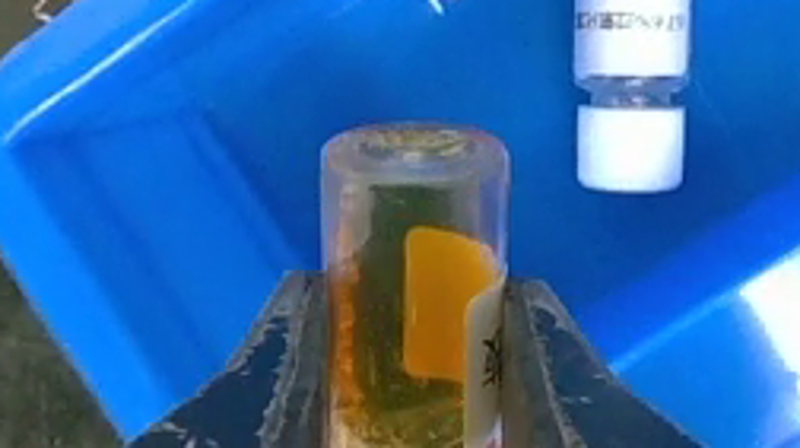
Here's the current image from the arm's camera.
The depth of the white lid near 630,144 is 23.0 cm.
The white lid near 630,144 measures 1.9 cm across.
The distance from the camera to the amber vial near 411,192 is 13.2 cm.
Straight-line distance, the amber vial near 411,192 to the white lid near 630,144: 10.6 cm.
